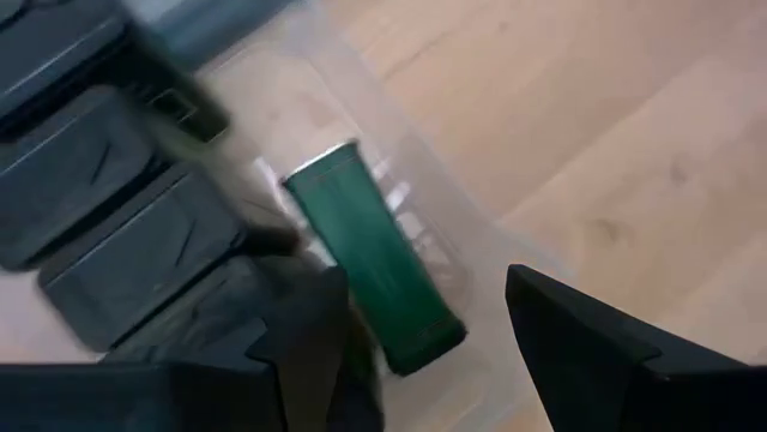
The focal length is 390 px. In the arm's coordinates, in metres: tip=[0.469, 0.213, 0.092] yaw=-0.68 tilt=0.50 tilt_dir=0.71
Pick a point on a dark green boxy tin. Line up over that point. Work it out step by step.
Dark green boxy tin: at (420, 330)
Where the gripper would land: (407, 285)
Offset right in the image ≈ 0.004 m
Offset up in the image ≈ -0.016 m
Image right, in the arm's axes = (cos(yaw), sin(yaw)) = (cos(-0.68), sin(-0.68)) = (0.778, -0.629)
Image up, in the arm's axes = (-sin(yaw), cos(yaw)) = (0.629, 0.778)
Move = offset right × image right + offset up × image up = 0.004 × (0.778, -0.629) + (-0.016) × (0.629, 0.778) = (-0.007, -0.015) m
New position = tip + move = (0.469, 0.213) + (-0.007, -0.015) = (0.462, 0.198) m
Distance to move = √((-0.007)² + (-0.015)²) = 0.017 m
Lined up before moving (within 0.02 m)? 0.017 < 0.02, so yes
